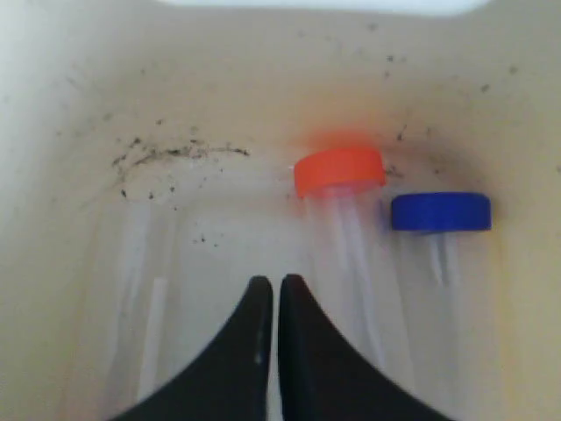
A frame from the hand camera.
how far away is the point at (383, 18) from the camera in this shot
Answer in meters. Answer in JSON.
=> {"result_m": 0.11}
Estimate the distance between the camera and the point at (380, 103). Answer in meters. Answer in JSON.
=> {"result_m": 0.15}
The point at (173, 91) and the point at (39, 20): which one is nearer to the camera? Answer in JSON.
=> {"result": "point at (39, 20)"}
What is the direct line distance between the point at (284, 17) and the point at (39, 20), in meters? Answer in JSON.
=> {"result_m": 0.06}
Can you tell how far the point at (138, 62) is from the camera, in meters? Answer in JSON.
=> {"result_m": 0.13}
Could you work out the distance between the point at (383, 18) and the point at (138, 62), in meters? Answer in JSON.
=> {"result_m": 0.07}
